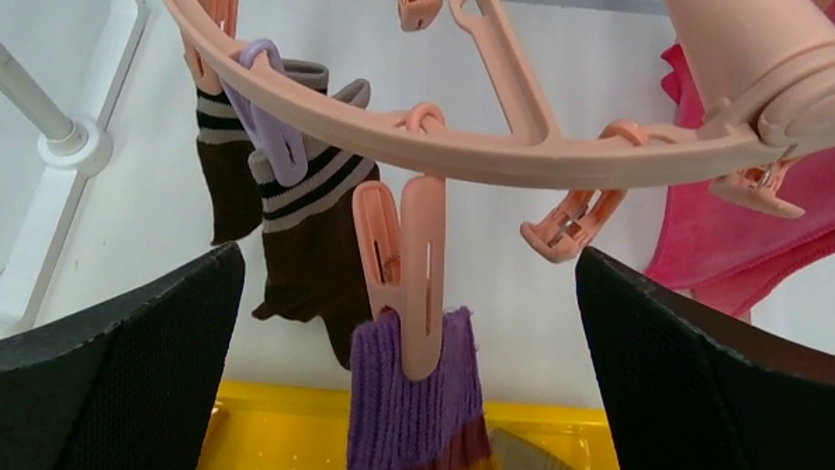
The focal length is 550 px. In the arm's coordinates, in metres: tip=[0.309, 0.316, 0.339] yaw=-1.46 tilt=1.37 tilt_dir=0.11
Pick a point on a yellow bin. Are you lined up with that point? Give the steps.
Yellow bin: pixel (272, 462)
Going straight down, the gripper lands at: (406, 257)
Error right in the picture ≈ -0.115 m
Error up in the picture ≈ -0.039 m
Picture right, in the arm's axes = (cos(yaw), sin(yaw)) = (cos(-1.46), sin(-1.46)) = (0.111, -0.994)
Picture up, in the arm's axes = (-sin(yaw), cos(yaw)) = (0.994, 0.111)
Move = error right × picture right + error up × picture up = -0.115 × (0.111, -0.994) + (-0.039) × (0.994, 0.111) = (-0.052, 0.110) m
Target = tip + move = (0.309, 0.316) + (-0.052, 0.110) = (0.257, 0.426) m
Distance to move = √((-0.052)² + 0.110²) = 0.122 m
Lined up (within 0.02 m)? 0.122 ≥ 0.02, so no
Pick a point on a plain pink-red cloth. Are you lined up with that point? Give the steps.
Plain pink-red cloth: pixel (721, 251)
Going straight down, the gripper lands at: (406, 257)
Error right in the picture ≈ 0.232 m
Error up in the picture ≈ 0.105 m
Picture right, in the arm's axes = (cos(yaw), sin(yaw)) = (cos(-1.46), sin(-1.46)) = (0.111, -0.994)
Picture up, in the arm's axes = (-sin(yaw), cos(yaw)) = (0.994, 0.111)
Move = error right × picture right + error up × picture up = 0.232 × (0.111, -0.994) + 0.105 × (0.994, 0.111) = (0.130, -0.219) m
Target = tip + move = (0.309, 0.316) + (0.130, -0.219) = (0.439, 0.097) m
Distance to move = √(0.130² + (-0.219)²) = 0.255 m
Lined up (within 0.02 m)? 0.255 ≥ 0.02, so no
